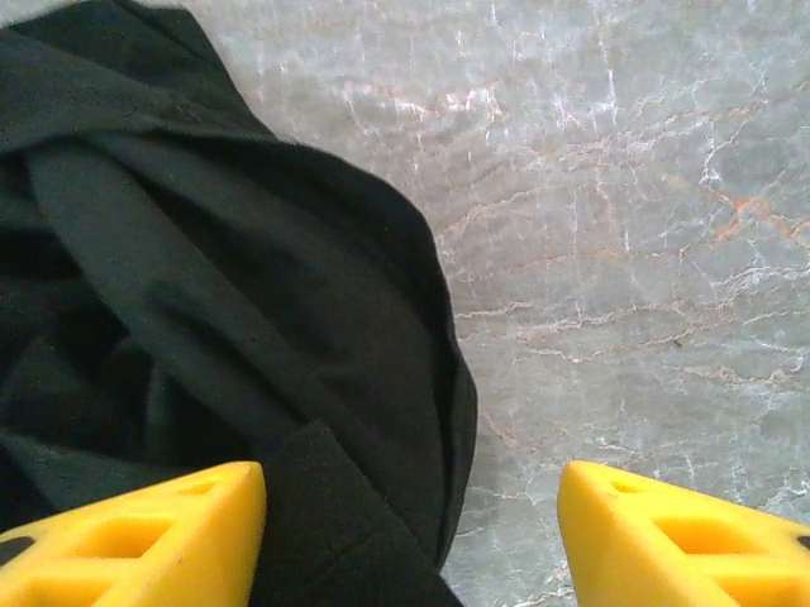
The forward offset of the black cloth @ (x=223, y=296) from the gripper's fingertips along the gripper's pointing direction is 44mm.
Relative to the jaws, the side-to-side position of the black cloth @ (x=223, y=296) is 47mm left.
